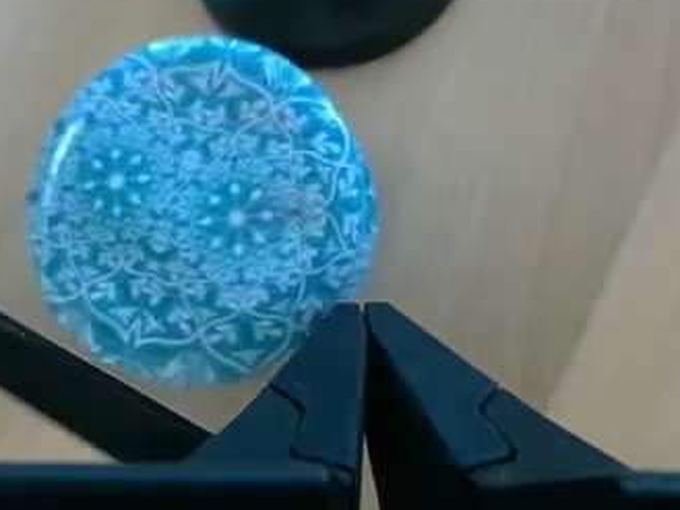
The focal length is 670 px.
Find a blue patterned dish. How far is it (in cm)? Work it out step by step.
Pixel: (203, 209)
Opposite edges: (64, 328), (325, 96)
Size in pixels = sqrt((325 - 64)^2 + (328 - 96)^2) = 349 px
Real size ≈ 6.0 cm
Depth = focal length * real size / size in pixels = 670 * 6.0 / 349 = 11.5 cm
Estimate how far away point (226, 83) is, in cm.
11.4
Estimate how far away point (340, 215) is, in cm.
10.8
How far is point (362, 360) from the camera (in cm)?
8.2
